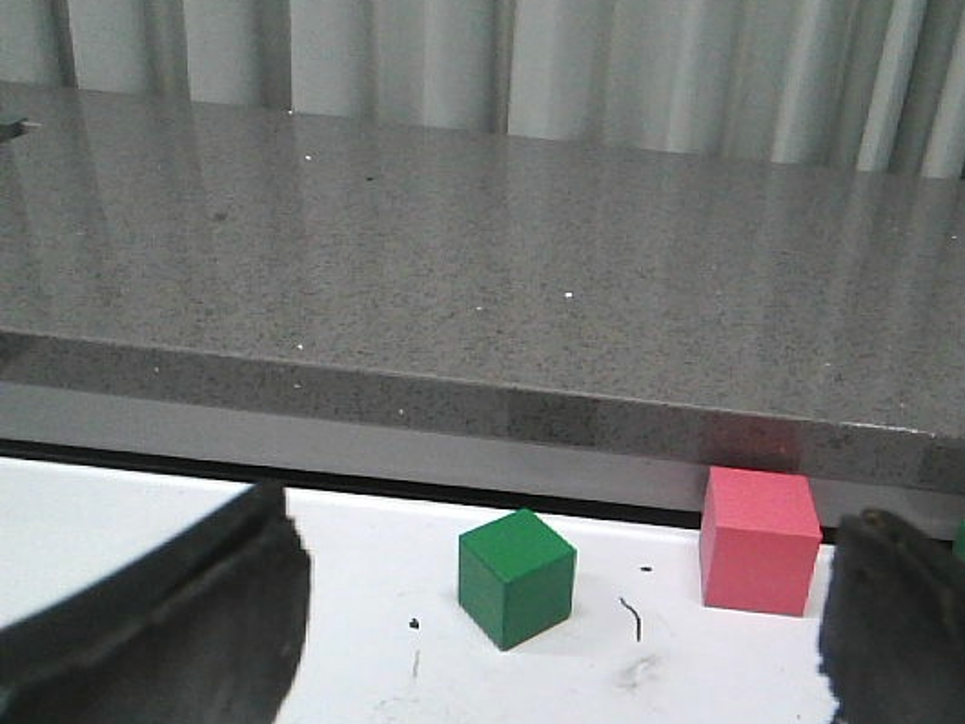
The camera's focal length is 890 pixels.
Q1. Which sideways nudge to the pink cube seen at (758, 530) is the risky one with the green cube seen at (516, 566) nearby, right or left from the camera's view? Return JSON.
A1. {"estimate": "left"}

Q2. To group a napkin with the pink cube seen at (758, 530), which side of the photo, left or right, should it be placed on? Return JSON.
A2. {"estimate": "right"}

